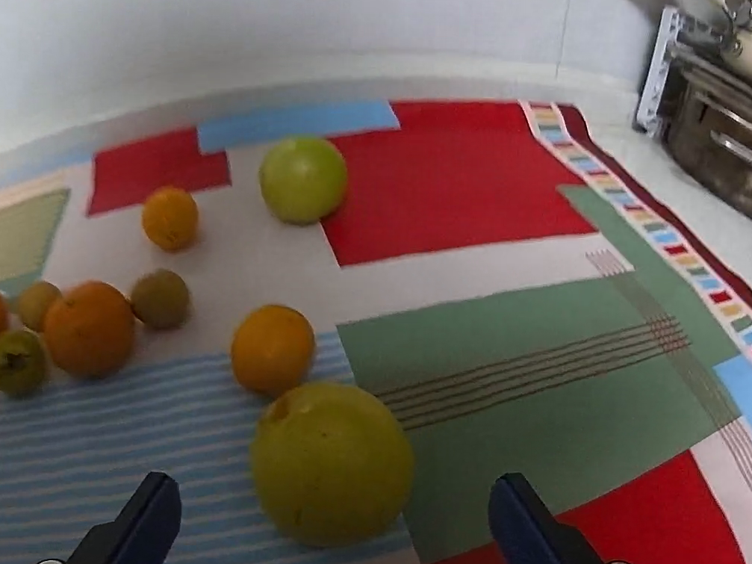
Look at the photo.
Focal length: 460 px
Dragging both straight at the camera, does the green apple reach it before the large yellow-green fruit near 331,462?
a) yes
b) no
b)
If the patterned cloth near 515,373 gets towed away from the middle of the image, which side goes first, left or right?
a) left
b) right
b)
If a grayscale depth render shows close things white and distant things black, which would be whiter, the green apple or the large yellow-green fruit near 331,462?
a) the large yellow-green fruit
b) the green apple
a)
